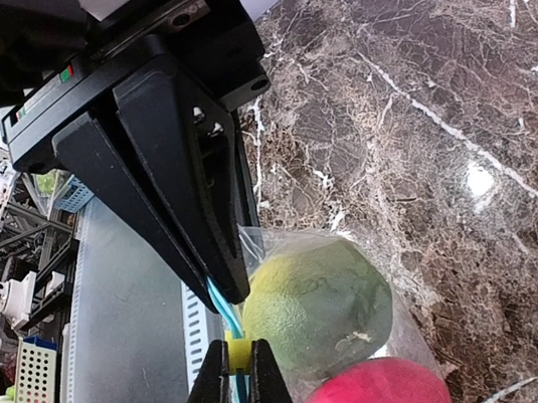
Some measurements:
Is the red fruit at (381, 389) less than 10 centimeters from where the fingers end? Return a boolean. True
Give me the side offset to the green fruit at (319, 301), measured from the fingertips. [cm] Roughly 3.2 centimeters right.
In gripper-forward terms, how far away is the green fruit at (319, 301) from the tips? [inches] 1.4 inches more.
